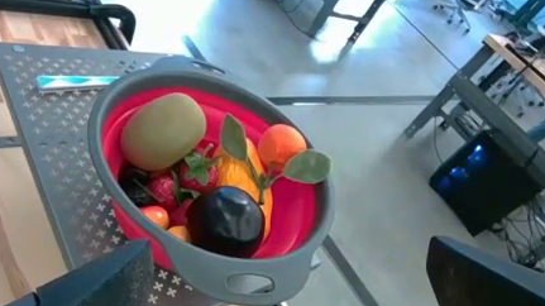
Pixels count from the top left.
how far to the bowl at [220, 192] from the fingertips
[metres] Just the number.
0.191
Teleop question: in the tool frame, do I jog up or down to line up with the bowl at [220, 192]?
down
